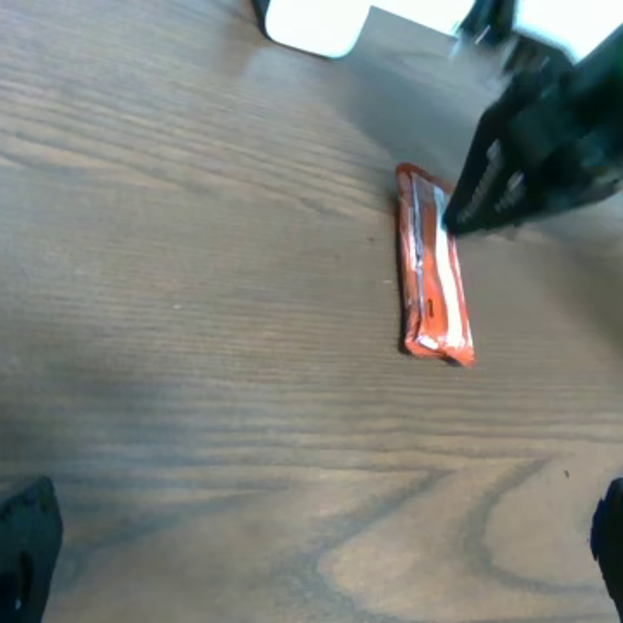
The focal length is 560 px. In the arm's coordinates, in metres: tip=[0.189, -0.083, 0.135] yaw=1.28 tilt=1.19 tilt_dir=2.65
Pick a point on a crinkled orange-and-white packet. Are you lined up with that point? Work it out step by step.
Crinkled orange-and-white packet: at (436, 322)
Spot straight below the gripper: below the picture
Gap right in the picture ≈ 0.142 m
Gap up in the picture ≈ 0.182 m
Picture right, in the arm's axes = (cos(yaw), sin(yaw)) = (cos(1.28), sin(1.28)) = (0.287, 0.958)
Picture up, in the arm's axes = (-sin(yaw), cos(yaw)) = (-0.958, 0.287)
Move = gap right * picture right + gap up * picture up = 0.142 * (0.287, 0.958) + 0.182 * (-0.958, 0.287) = (-0.134, 0.188) m
Goal = tip + move = (0.189, -0.083) + (-0.134, 0.188) = (0.055, 0.105) m
Length of the move = sqrt((-0.134)^2 + 0.188^2) = 0.231 m
Lined up (within 0.02 m)? 0.231 >= 0.02, so no
